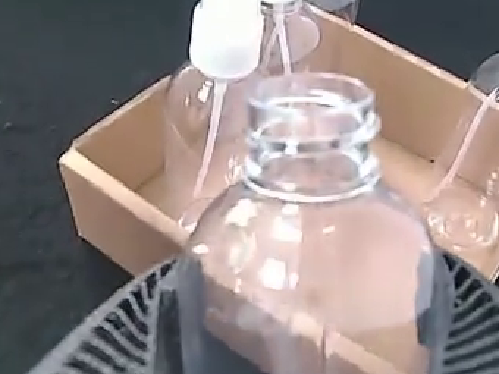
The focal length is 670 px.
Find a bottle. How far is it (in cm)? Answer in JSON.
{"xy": [314, 333], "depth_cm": 9.6}
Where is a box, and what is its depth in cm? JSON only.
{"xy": [121, 191], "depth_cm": 23.9}
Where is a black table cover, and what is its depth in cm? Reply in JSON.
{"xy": [8, 3], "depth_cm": 37.7}
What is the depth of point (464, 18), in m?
0.40
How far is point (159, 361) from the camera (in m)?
0.10
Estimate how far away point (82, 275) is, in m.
0.27
